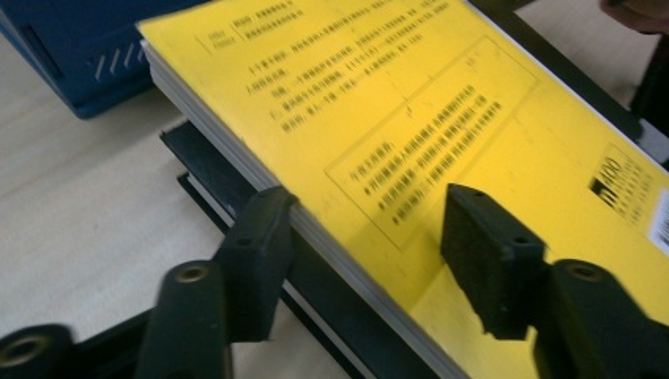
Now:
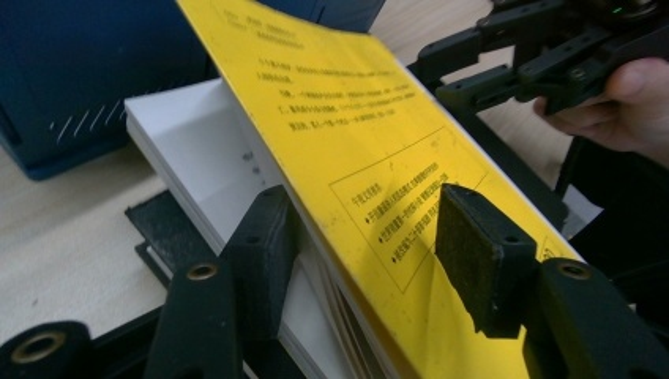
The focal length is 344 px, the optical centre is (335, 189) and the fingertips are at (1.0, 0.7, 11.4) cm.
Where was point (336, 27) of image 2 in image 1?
out of view
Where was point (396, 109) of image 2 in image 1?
[424, 32]
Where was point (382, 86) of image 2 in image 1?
[405, 7]
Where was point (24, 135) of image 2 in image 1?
[64, 68]
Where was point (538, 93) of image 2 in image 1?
out of view
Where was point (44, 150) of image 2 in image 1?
[87, 87]
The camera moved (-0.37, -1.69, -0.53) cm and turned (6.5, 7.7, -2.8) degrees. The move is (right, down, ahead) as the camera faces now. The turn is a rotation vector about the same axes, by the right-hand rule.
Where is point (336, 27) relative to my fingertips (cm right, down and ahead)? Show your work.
In image 1: out of view, so can't triangulate
Depth by eye ≈ 24.2 cm
Right of the camera = (x − centre x) × depth ÷ focal length = (336 − 335) × 24.2 ÷ 344 = 0.1 cm
Down from the camera = (y − centre y) × depth ÷ focal length = (27 − 189) × 24.2 ÷ 344 = -11.4 cm
Offset = (right, down, depth) − fingertips = (0.1, -11.4, 24.2) − (1.0, 0.7, 11.4) = (-0.9, -12.1, 12.8) cm
Between the fingers? no
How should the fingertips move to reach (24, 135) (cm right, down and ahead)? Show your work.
In image 1: (64, 68)
Lens distortion: small
With the camera's turn undone = (64, 68) rotated by (-6.5, -7.7, 2.8) degrees = (-1, 83)
Disparity in y = 83 − 135 = -52 px
Pixels from centre = 83 − 189 = -106 px
Depth = (focal length × move down − pixels from centre × move ahead) ÷ disparity = (344 × (-1.69) − (-106) × (-0.53)) ÷ (-52) = (-581.36 − 56.18) ÷ (-52) = -637.54 ÷ (-52) = 12.3 cm
Right of the camera ≈ -11.3 cm
Down from the camera ≈ -2.0 cm
Offset = (right, down, depth) − fingertips = (-11.3, -2.0, 12.3) − (1.0, 0.7, 11.4) = (-12.3, -2.7, 0.9) cm
Between the fingers? no
